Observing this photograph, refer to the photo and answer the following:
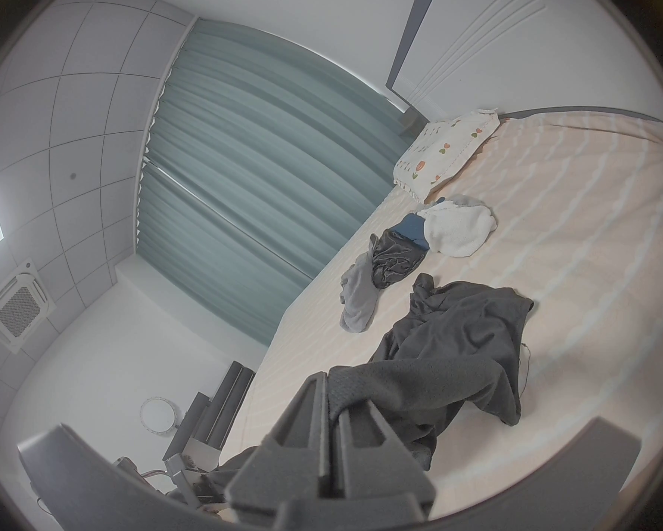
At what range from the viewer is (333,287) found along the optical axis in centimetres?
102.6

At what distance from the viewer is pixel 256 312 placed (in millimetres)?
2470

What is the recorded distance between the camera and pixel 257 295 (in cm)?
229.6

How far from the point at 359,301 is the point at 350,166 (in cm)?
128.7

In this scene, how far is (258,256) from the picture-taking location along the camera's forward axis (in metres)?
2.001

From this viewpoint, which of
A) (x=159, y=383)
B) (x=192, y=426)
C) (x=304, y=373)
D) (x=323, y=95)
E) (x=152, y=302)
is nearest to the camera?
(x=304, y=373)

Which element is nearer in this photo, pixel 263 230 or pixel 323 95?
pixel 323 95

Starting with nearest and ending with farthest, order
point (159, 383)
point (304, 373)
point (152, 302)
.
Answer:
point (304, 373) → point (159, 383) → point (152, 302)

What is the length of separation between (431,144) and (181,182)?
7.477ft

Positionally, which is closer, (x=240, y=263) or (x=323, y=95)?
(x=323, y=95)

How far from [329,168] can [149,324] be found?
322.6 cm

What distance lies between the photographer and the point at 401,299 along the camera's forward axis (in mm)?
474

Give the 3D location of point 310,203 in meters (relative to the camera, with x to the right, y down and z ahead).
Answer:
(-0.179, -0.540, 1.653)

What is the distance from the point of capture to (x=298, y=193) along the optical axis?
161.7cm

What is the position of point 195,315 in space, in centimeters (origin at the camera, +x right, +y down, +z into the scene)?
(-202.4, 73.4, 244.6)

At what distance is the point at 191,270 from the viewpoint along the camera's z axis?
7.458 ft

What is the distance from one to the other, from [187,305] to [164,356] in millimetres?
827

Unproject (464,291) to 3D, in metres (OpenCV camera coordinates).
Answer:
(0.234, 0.043, 0.299)

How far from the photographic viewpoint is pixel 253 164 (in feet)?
5.004

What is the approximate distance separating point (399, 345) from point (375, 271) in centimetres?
27.8

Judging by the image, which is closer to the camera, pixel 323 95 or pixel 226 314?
pixel 323 95

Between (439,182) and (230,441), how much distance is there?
5.234 ft

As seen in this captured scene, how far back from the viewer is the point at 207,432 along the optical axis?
5.011 ft
